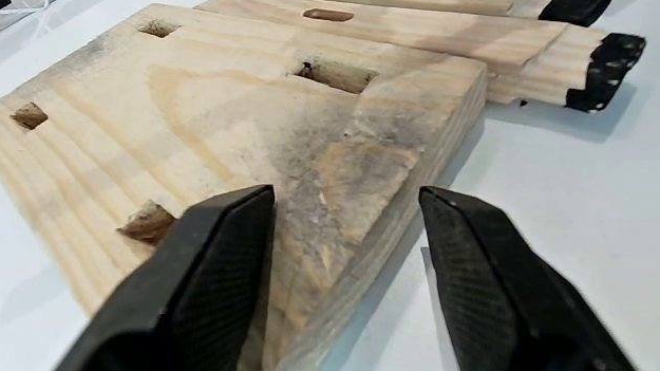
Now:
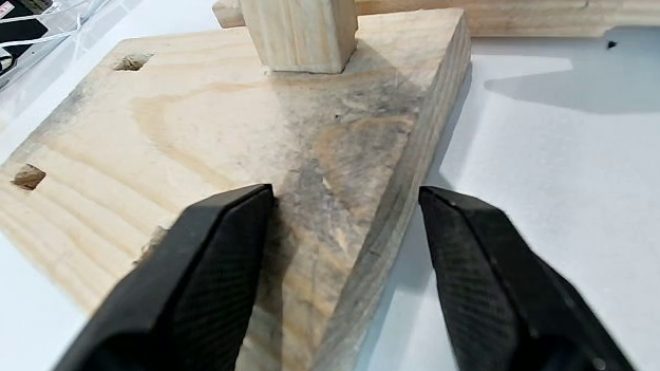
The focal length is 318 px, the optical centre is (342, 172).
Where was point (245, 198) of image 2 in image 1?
on the gripper
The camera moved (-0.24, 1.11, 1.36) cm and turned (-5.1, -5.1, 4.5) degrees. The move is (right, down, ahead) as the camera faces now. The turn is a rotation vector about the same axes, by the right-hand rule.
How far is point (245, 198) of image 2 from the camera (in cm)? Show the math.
Same point in image 1: it moves with the camera, so can't triangulate
Estimated depth ≈ 8.2 cm
